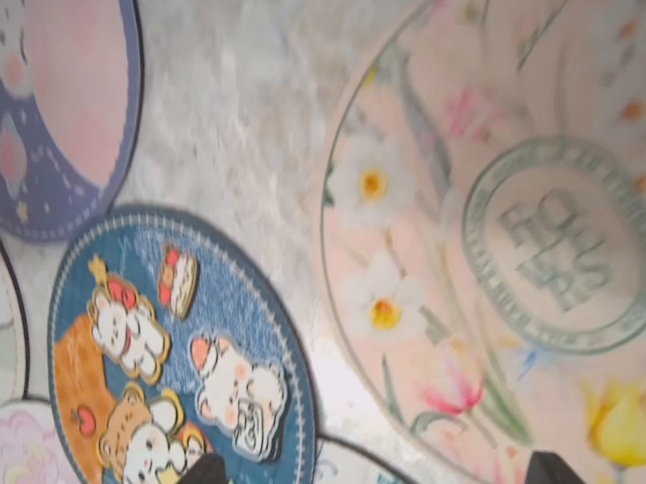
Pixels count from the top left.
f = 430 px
Only counting the approach direction, the blue coaster near (x=178, y=367) is forward of the fingertip plane by one hundred one millimetres.
The gripper is lined up with the purple coaster near (x=32, y=15) once it moves one hundred eighty-five millimetres to the left and seventy-seven millimetres up.
Laterally, the blue coaster near (x=178, y=367) lies away from the gripper tips by one hundred three millimetres to the left.
The forward offset of the purple coaster near (x=32, y=15) from the gripper's fingertips along the approach axis is one hundred eighty-five millimetres.
